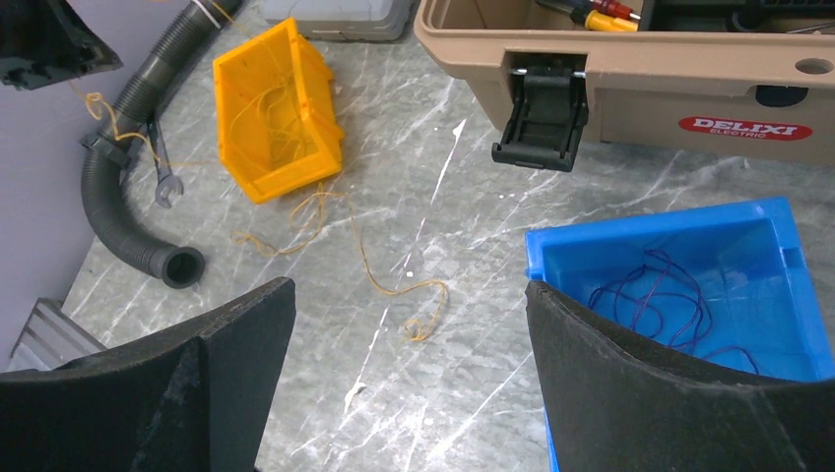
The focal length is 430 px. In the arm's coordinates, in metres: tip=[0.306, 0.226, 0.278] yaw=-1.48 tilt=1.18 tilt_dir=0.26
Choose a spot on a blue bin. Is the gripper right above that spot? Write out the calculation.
Blue bin: pixel (732, 243)
Going straight down, the gripper lands at: (531, 330)
Error right in the image ~ 0.149 m
Error up in the image ~ 0.052 m
Image right, in the arm's axes = (cos(yaw), sin(yaw)) = (cos(-1.48), sin(-1.48)) = (0.091, -0.996)
Image up, in the arm's axes = (-sin(yaw), cos(yaw)) = (0.996, 0.091)
Move = error right * image right + error up * image up = 0.149 * (0.091, -0.996) + 0.052 * (0.996, 0.091) = (0.065, -0.144) m
Goal = tip + move = (0.306, 0.226) + (0.065, -0.144) = (0.371, 0.082) m
Distance to move = sqrt(0.065**2 + (-0.144)**2) = 0.158 m
Lined up (within 0.02 m)? 0.158 >= 0.02, so no
